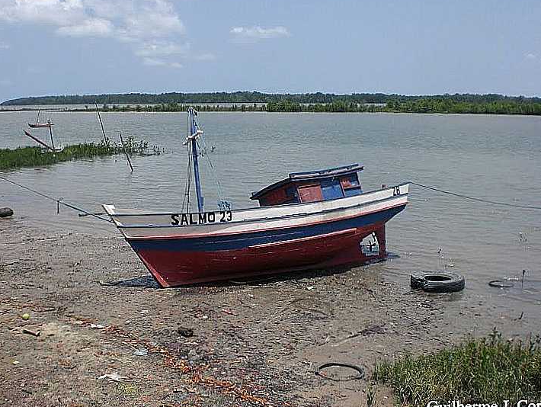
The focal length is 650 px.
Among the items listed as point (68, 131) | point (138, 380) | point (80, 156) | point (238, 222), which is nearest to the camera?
point (138, 380)

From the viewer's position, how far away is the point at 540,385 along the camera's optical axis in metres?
6.43

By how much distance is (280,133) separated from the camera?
1888 inches

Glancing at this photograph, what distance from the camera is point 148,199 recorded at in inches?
802

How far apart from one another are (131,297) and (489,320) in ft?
17.6

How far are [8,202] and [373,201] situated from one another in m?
12.3

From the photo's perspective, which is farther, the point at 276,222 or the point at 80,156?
the point at 80,156

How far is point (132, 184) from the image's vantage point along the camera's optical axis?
23486 mm

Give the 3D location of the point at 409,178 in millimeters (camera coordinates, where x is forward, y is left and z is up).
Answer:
(24140, -5157, 919)

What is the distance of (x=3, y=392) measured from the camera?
656 centimetres

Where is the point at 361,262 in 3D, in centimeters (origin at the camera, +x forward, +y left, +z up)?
(1223, -171, -111)

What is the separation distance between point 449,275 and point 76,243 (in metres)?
7.60

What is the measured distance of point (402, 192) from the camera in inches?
477

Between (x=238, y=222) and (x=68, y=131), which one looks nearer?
(x=238, y=222)

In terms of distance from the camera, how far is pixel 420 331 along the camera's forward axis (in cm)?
888

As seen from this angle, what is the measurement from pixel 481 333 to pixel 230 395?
4.00 meters

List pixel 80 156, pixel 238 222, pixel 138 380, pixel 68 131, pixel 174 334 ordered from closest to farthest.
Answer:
pixel 138 380, pixel 174 334, pixel 238 222, pixel 80 156, pixel 68 131

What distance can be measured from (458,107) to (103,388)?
6833 centimetres

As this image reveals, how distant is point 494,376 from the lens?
634cm

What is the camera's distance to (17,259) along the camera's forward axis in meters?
12.3

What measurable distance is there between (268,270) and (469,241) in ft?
17.4

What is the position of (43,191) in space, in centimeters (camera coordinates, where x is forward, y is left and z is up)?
(2196, 769, 40)

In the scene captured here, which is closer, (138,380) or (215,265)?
(138,380)
